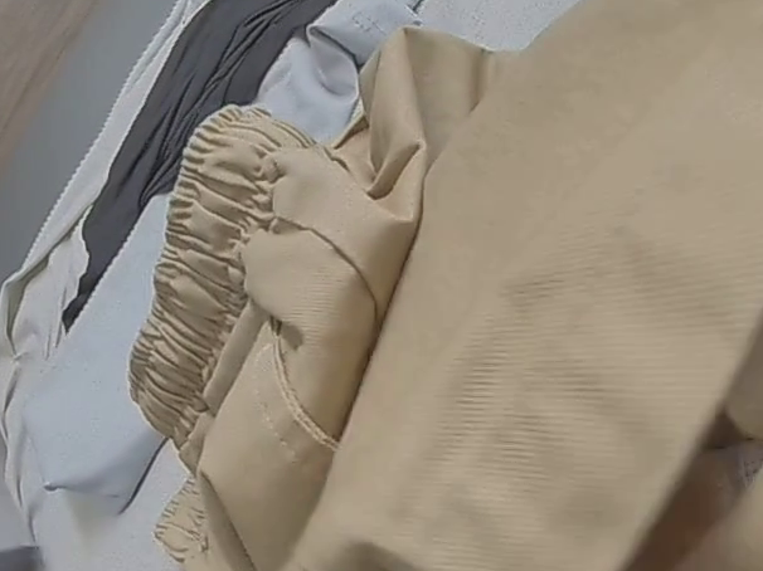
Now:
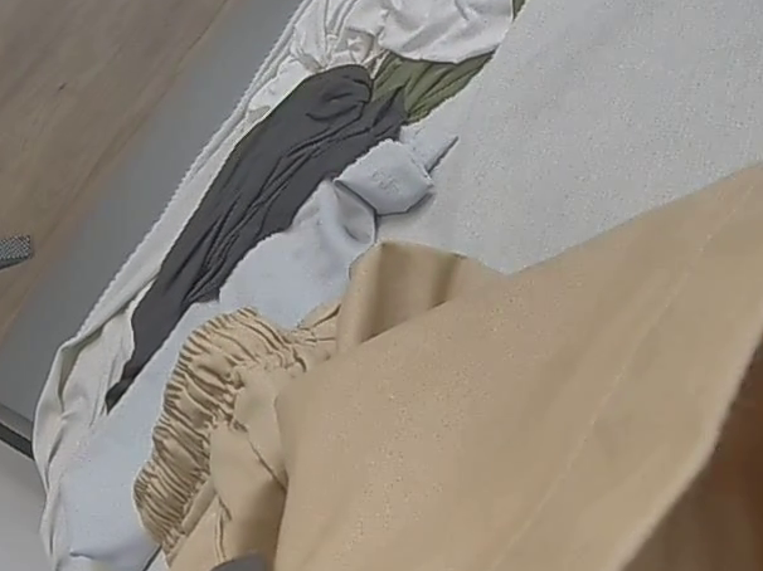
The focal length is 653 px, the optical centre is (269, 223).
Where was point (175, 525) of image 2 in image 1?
[192, 401]
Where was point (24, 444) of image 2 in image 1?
out of view
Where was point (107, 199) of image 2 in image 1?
[39, 126]
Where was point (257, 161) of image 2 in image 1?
[209, 39]
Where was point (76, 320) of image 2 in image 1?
[18, 253]
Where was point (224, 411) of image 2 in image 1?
[257, 218]
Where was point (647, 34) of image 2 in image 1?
out of view
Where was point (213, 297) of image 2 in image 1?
[175, 186]
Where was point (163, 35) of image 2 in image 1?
out of view
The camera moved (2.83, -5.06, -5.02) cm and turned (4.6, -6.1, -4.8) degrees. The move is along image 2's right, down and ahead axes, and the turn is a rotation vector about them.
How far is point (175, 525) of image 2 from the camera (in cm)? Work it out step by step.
Same point in image 1: (192, 401)
Lens distortion: too large to triangulate
Estimated depth ≈ 24.4 cm
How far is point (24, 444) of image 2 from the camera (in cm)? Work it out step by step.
Same point in image 1: out of view, so can't triangulate
Estimated depth ≈ 90.2 cm
